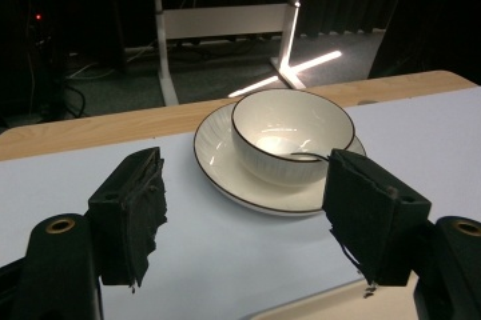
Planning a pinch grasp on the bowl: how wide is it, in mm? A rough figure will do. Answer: 108 millimetres
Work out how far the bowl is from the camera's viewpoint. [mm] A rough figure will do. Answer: 320 millimetres
